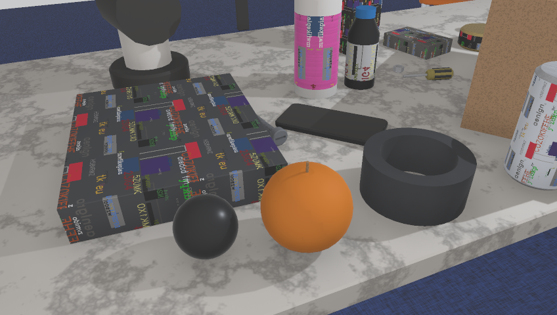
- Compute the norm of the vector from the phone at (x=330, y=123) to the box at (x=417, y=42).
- Approximately 34.1 cm
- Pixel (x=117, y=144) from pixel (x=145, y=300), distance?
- Approximately 19.2 cm
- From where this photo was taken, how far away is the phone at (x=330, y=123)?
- Approximately 56.1 cm
